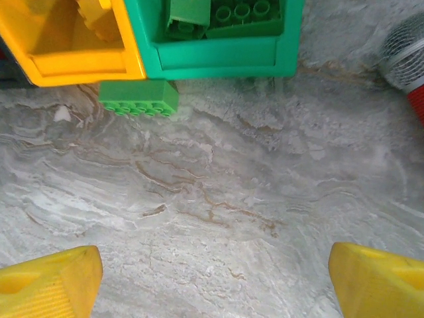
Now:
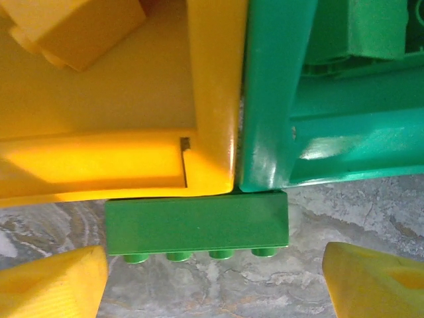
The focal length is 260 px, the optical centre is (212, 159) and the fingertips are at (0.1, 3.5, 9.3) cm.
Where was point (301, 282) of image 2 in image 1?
[187, 144]
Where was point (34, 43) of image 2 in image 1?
[90, 24]
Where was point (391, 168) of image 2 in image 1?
[206, 68]
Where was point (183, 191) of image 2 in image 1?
[126, 75]
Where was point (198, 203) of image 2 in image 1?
[133, 82]
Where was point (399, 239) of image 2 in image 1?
[240, 127]
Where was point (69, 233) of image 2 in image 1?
[92, 112]
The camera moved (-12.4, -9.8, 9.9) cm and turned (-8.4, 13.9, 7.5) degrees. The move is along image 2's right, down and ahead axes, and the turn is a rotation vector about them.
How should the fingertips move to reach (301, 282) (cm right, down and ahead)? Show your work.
In image 1: (187, 144)
Lens distortion: small
Corrected for the turn = (187, 144) rotated by (8.4, -13.9, -7.5) degrees = (115, 111)
Disparity in x = 115 − 301 = -186 px
Pixels from centre = 115 − 212 = -97 px
Depth = (focal length × move right − pixels from centre × move ahead) / disparity = (260 × (-12.4) − (-97) × 9.9) / (-186) = (-3224 − (-960.3)) / (-186) = -2263.7 / (-186) = 12.2 cm
Right of the camera = (x − centre x) × depth / focal length = (301 − 212) × 12.2 / 260 = 4.2 cm
Down from the camera = (y − centre y) × depth / focal length = (282 − 159) × 12.2 / 260 = 5.8 cm
Offset = (right, down, depth) − fingertips = (4.2, 5.8, 12.2) − (0.1, 3.5, 9.3) = (4.1, 2.3, 2.9) cm
Would the fingertips close on that exact spot? no
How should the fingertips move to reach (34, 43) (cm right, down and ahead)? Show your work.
In image 1: (90, 24)
Lens distortion: small
Corrected for the turn = (90, 24) rotated by (8.4, -13.9, -7.5) degrees = (-44, -33)
Disparity in x = -44 − 34 = -78 px
Pixels from centre = -44 − 212 = -256 px
Depth = (focal length × move right − pixels from centre × move ahead) / disparity = (260 × (-12.4) − (-256) × 9.9) / (-78) = (-3224 − (-2534.4)) / (-78) = -689.6 / (-78) = 8.8 cm
Right of the camera = (x − centre x) × depth / focal length = (34 − 212) × 8.8 / 260 = -6.0 cm
Down from the camera = (y − centre y) × depth / focal length = (43 − 159) × 8.8 / 260 = -3.9 cm
Offset = (right, down, depth) − fingertips = (-6.0, -3.9, 8.8) − (0.1, 3.5, 9.3) = (-6.1, -7.4, -0.5) cm
Would the fingertips close on that exact spot? no
